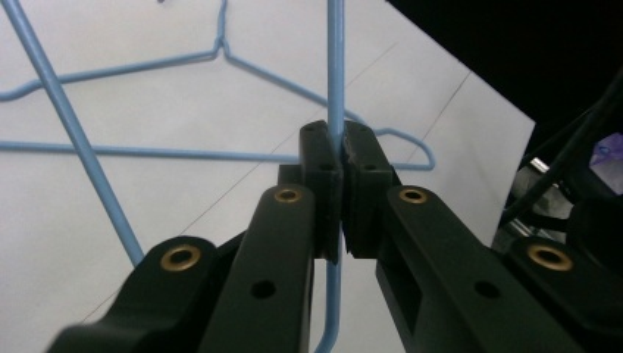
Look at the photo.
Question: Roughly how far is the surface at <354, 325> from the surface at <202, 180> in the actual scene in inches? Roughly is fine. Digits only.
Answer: 6

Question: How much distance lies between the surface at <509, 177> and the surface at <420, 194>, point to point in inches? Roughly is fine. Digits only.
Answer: 13

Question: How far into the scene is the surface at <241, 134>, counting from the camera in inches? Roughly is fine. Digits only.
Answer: 10

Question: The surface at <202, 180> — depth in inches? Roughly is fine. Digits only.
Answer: 9

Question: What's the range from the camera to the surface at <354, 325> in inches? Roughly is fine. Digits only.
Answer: 8

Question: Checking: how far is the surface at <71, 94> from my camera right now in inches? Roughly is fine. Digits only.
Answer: 8

